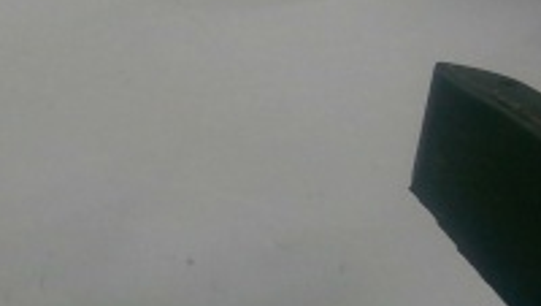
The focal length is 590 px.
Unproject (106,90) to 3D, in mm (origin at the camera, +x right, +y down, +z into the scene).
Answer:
(-61, -23, 210)

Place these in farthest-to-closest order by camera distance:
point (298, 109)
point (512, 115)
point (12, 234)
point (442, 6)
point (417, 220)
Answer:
point (442, 6) > point (298, 109) > point (417, 220) > point (12, 234) > point (512, 115)

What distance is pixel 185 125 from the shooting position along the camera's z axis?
8.03 inches

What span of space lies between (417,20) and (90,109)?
150 mm

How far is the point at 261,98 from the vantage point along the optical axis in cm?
22.0

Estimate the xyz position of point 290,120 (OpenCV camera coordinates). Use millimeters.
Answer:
(6, -12, 214)

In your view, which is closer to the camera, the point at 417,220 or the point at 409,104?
the point at 417,220

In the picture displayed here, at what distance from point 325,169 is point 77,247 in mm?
84

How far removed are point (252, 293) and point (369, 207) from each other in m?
0.050

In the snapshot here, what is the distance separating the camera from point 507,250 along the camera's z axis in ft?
0.304

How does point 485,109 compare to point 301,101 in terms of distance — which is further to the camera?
point 301,101

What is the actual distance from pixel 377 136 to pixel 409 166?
15mm

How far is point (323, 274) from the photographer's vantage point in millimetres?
171

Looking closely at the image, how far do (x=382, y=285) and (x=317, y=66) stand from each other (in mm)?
97

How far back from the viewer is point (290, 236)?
0.179 meters

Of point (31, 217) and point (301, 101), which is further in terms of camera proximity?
point (301, 101)

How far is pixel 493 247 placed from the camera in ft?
0.313

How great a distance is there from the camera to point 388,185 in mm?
199

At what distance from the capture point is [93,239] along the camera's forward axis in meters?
0.166

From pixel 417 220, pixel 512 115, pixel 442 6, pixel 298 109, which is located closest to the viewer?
pixel 512 115

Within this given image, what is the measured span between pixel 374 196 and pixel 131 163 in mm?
78

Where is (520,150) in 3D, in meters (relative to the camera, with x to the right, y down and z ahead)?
(0.034, 0.000, 0.089)

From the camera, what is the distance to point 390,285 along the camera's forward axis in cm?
17.3
